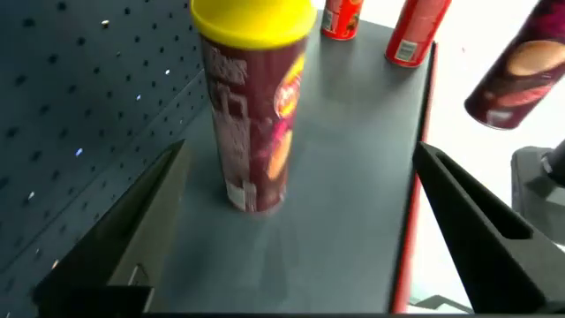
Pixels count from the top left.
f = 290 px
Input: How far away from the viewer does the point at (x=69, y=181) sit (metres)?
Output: roughly 0.235 m
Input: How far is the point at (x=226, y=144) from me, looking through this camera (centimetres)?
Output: roughly 22.3 cm
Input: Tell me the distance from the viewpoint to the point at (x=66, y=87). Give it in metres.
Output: roughly 0.209 m
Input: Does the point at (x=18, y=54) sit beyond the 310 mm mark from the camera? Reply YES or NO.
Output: NO
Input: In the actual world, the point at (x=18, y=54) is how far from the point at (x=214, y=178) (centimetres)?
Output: roughly 18.9 cm
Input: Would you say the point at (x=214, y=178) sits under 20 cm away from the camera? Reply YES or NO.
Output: NO
